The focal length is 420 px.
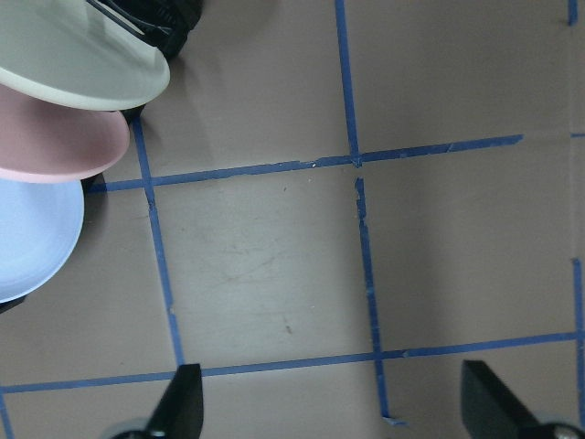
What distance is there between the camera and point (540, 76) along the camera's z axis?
0.46 metres

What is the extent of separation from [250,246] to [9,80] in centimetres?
28.2

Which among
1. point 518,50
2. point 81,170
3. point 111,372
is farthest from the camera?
point 111,372

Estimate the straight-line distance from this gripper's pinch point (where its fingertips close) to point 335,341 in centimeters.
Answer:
36.4

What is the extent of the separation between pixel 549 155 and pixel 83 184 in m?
0.52

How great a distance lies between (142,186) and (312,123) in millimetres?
207

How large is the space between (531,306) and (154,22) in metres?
0.52

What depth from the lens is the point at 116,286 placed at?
50.7 cm

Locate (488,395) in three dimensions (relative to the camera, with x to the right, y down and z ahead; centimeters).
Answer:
(5.7, 5.1, 12.4)

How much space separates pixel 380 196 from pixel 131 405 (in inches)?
15.82

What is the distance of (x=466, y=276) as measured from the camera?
1.627 feet

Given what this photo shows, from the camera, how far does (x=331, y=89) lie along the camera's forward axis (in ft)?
1.53

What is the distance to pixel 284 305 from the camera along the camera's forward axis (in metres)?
0.51

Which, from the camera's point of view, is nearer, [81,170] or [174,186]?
[81,170]

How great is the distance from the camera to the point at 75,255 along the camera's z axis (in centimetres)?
50.3

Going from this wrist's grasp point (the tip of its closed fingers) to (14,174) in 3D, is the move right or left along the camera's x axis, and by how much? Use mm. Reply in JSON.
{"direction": "left", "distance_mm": 230}

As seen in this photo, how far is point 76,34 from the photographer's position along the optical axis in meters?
0.39

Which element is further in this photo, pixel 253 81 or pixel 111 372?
pixel 111 372

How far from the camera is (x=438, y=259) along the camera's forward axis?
1.618 feet

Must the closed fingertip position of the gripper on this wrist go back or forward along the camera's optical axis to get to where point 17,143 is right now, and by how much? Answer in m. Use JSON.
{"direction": "forward", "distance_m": 0.183}

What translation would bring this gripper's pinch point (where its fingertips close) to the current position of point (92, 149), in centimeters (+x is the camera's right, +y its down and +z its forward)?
(-19.9, -12.4, 23.2)

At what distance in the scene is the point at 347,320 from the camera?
50.8 centimetres

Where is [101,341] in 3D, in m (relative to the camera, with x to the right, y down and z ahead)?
(-0.236, 0.147, 0.518)

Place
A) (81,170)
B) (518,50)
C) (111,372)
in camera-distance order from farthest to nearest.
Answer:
1. (111,372)
2. (518,50)
3. (81,170)

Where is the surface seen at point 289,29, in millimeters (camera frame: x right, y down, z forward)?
(-6, -206, 457)

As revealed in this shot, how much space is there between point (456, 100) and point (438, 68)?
0.04 meters

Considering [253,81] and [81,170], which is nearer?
[81,170]
